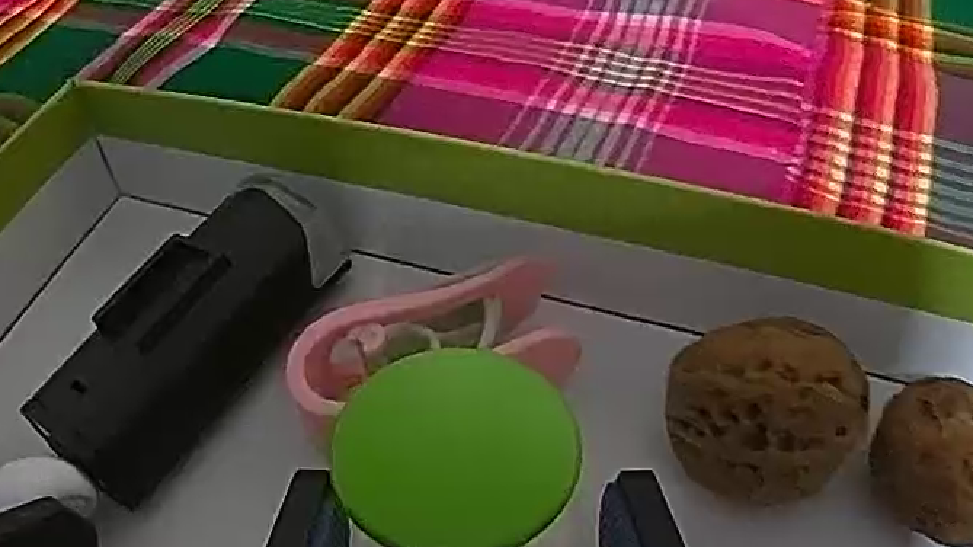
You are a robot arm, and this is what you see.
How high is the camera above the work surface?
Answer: 13.1cm.
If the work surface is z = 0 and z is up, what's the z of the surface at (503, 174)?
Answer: 3.1cm.
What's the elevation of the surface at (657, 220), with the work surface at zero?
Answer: 2.8cm.
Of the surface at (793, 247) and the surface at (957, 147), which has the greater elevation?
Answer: The surface at (793, 247).
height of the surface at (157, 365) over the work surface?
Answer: 1.9cm.
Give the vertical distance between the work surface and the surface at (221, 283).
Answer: 1.9cm.
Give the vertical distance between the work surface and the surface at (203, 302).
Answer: 1.9cm.
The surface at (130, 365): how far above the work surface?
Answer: 1.9cm.
